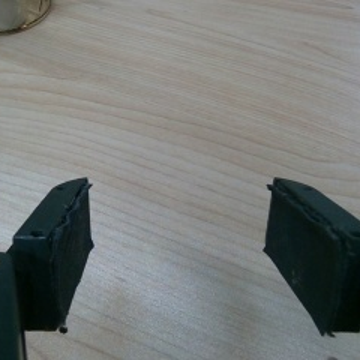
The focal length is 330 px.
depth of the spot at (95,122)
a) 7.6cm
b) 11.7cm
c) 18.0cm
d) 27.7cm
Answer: c
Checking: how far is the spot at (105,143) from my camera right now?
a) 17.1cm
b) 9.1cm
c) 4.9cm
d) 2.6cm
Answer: a
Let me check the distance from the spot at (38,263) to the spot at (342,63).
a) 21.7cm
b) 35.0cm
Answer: a
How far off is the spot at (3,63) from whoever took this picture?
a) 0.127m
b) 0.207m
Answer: b
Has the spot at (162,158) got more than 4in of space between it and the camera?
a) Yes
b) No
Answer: a
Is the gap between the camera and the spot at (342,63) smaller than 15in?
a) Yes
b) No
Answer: a
